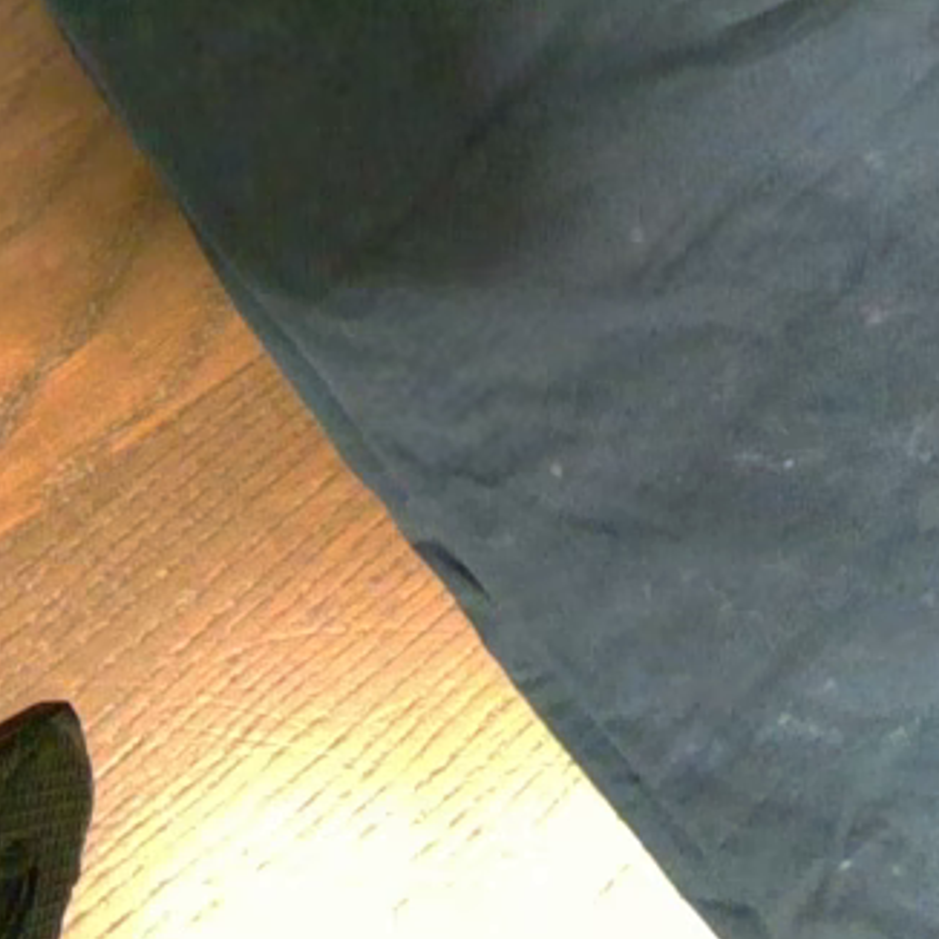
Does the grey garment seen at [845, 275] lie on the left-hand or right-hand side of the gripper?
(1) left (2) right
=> (2) right
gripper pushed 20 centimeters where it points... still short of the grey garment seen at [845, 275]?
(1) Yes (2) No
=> (2) No
